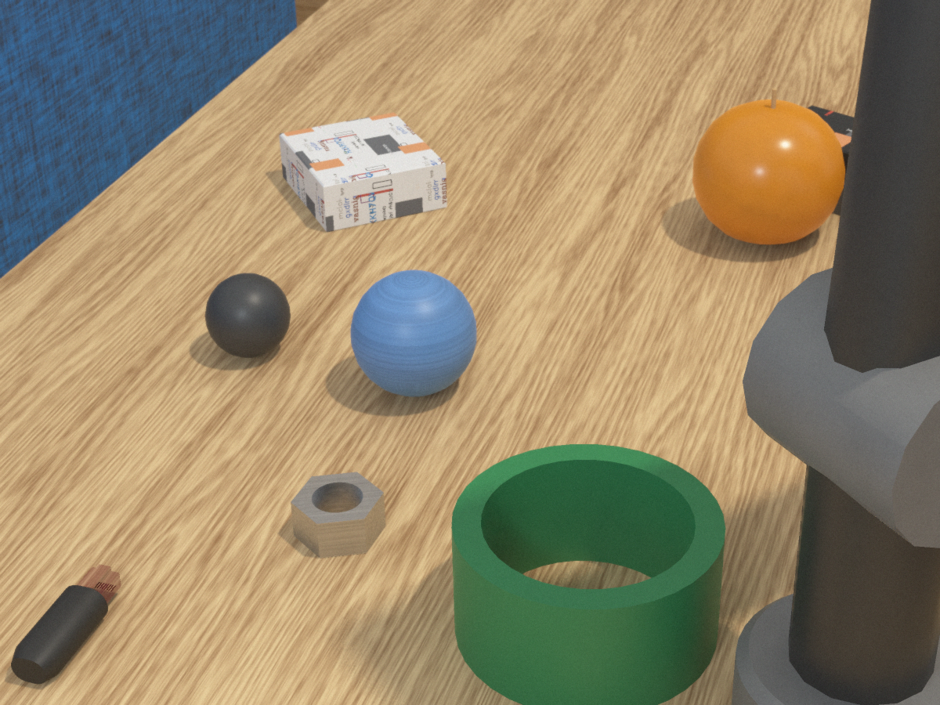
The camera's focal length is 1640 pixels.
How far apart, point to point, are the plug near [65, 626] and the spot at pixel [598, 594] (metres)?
approximately 0.194 m

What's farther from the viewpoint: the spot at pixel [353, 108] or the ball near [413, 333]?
the spot at pixel [353, 108]

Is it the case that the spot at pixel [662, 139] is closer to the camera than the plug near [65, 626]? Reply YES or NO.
NO

